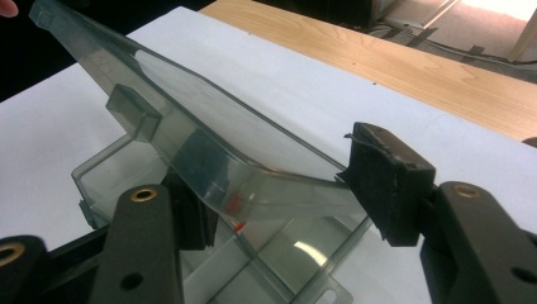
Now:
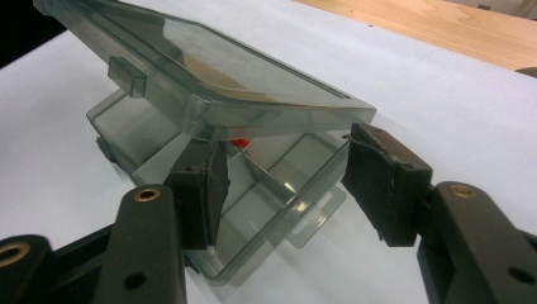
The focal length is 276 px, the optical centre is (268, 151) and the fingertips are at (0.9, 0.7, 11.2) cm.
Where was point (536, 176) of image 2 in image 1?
out of view
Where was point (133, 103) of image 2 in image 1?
[123, 159]
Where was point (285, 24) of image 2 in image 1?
[286, 77]
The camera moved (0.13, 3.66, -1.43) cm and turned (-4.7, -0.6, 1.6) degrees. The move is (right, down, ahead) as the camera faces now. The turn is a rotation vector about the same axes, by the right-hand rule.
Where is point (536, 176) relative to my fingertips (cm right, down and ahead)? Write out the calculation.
Match in image 1: out of view, so can't triangulate
Estimated depth: about 17.3 cm
Right of the camera = (x - centre x) * depth / focal length = (536 - 268) * 17.3 / 276 = 16.8 cm
Down from the camera = (y - centre y) * depth / focal length = (176 - 151) * 17.3 / 276 = 1.6 cm
From the fingertips = (right, down, depth) - fingertips = (16.8, 1.6, 17.3) - (0.9, 0.7, 11.2) = (15.9, 0.9, 6.1) cm
Between the fingers? no
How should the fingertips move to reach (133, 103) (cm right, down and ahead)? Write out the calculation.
Match in image 1: (123, 159)
Lens distortion: small
Corrected for the turn = (123, 159) rotated by (4.7, 0.6, -1.6) degrees = (127, 140)
Shift in y = 140 - 103 = 37 px
Pixels from centre = 140 - 151 = -11 px
Depth = (focal length * move down - pixels from centre * move ahead) / shift = (276 * 3.66 - (-11) * (-1.43)) / 37 = (1010.16 - 15.73) / 37 = 994.43 / 37 = 26.9 cm
Right of the camera = (x - centre x) * depth / focal length = (133 - 268) * 26.9 / 276 = -13.2 cm
Down from the camera = (y - centre y) * depth / focal length = (103 - 151) * 26.9 / 276 = -4.7 cm
From the fingertips = (right, down, depth) - fingertips = (-13.2, -4.7, 26.9) - (0.9, 0.7, 11.2) = (-14.1, -5.4, 15.7) cm
Between the fingers? no
